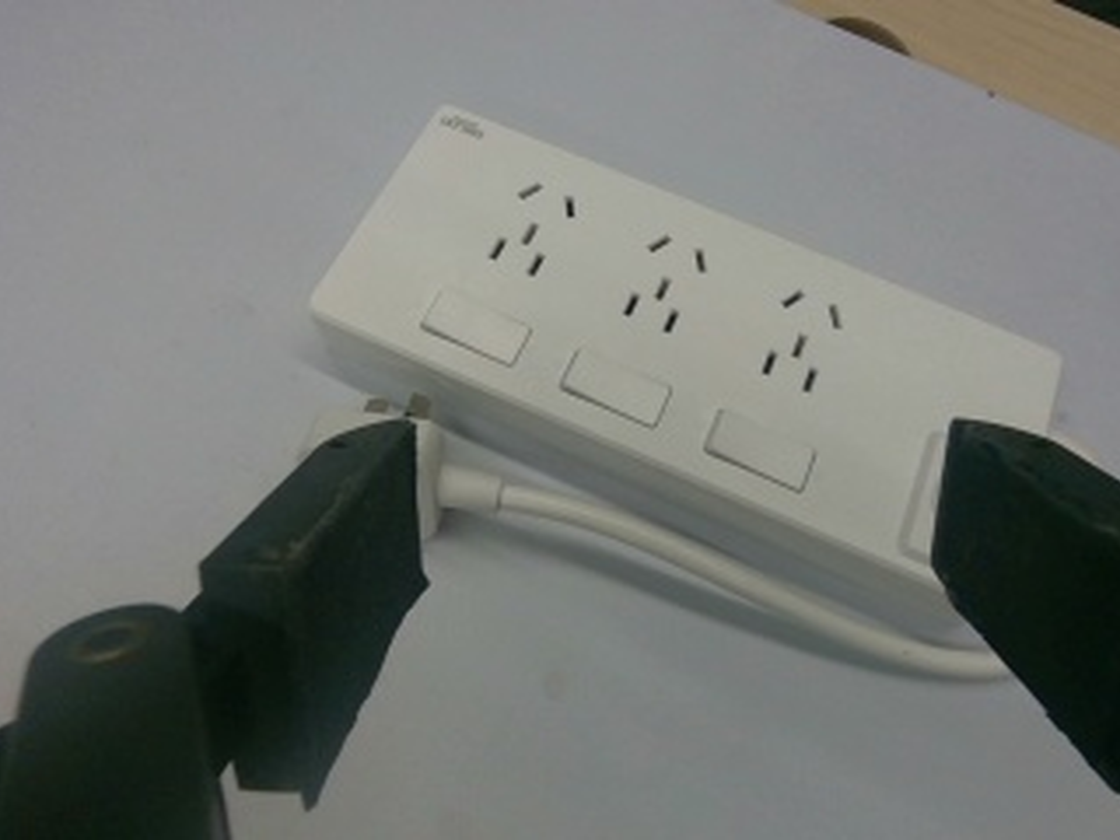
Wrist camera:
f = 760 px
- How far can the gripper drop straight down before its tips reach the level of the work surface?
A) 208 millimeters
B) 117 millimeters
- B
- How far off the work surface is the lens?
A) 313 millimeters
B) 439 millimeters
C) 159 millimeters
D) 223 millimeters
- D
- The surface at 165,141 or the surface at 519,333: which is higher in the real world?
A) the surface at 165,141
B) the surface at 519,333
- B
